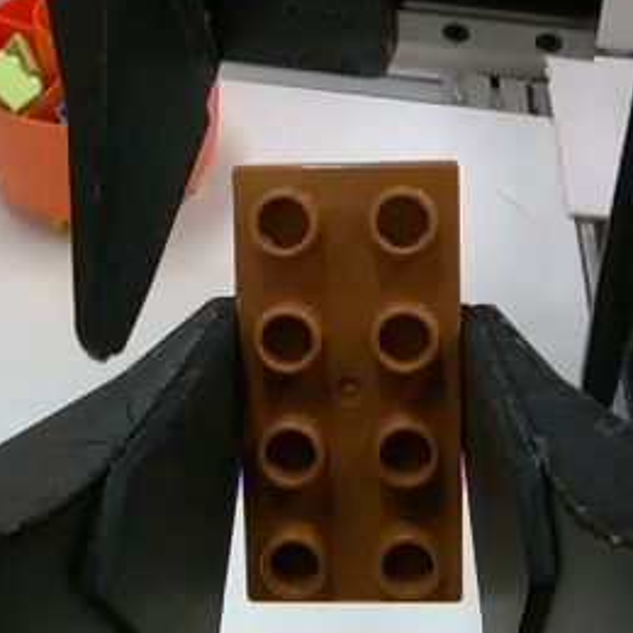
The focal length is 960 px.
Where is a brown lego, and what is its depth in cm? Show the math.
Pixel: (344, 251)
Endpoints: (346, 167), (350, 600)
Size in the image = √((350 - 346)² + (600 - 167)²) = 433 px
Physical size ≈ 6.3 cm
Depth = focal length · physical size / size in the image = 960 · 6.3 / 433 = 14.0 cm
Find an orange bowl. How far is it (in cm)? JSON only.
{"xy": [20, 149], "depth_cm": 52.8}
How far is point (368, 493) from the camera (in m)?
0.138
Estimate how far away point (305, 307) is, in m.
0.138
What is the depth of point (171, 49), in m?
0.180
